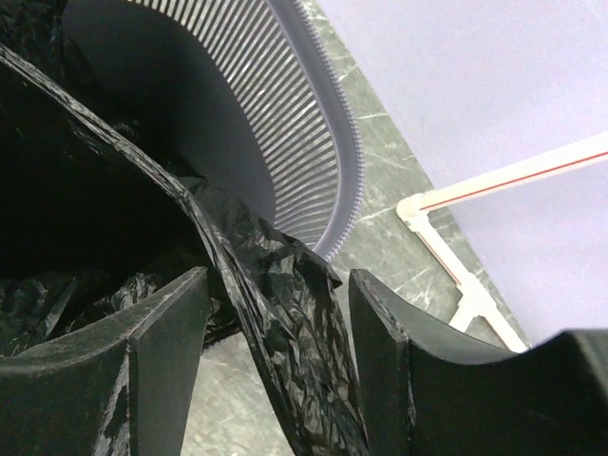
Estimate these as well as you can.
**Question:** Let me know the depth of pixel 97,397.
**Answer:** 6.6 centimeters

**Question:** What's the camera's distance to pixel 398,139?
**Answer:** 67.5 centimeters

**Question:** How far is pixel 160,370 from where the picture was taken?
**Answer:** 9.7 centimeters

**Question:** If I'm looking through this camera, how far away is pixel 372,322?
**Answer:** 10.5 centimeters

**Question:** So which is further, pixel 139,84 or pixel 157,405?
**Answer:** pixel 139,84

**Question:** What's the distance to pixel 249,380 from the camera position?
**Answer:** 48.9 centimeters

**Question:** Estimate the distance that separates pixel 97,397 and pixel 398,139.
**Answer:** 66.0 centimeters

